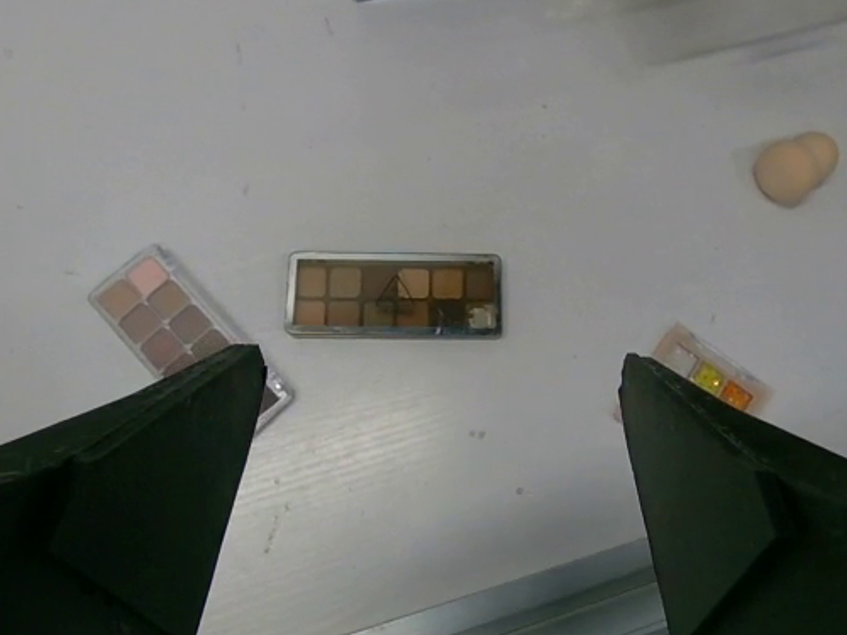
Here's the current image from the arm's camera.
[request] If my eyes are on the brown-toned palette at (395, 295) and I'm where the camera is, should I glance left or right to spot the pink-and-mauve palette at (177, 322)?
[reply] left
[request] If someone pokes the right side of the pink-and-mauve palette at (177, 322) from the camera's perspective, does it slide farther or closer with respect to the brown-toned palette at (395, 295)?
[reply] farther
